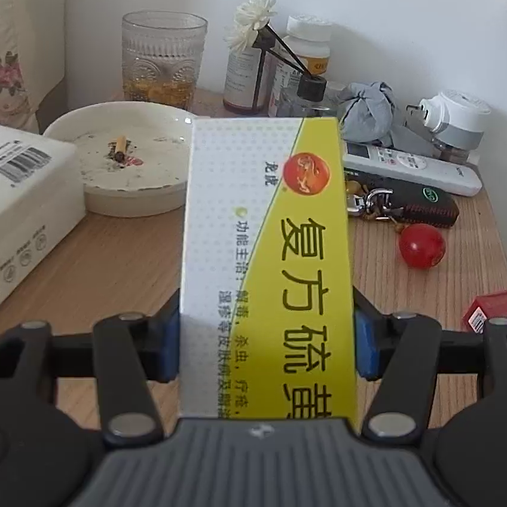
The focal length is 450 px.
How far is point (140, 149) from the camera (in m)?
0.342
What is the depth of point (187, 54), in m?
0.373
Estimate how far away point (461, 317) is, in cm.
25.4
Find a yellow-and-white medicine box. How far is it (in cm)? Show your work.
Pixel: (268, 252)
Opposite edges: (181, 268), (351, 269)
Span in the image = sqrt((351 - 181)^2 + (269 - 268)^2) = 170 px
Actual span ≈ 4.4 cm
Distance = focal length * actual span / span in the image = 450 * 4.4 / 170 = 11.6 cm
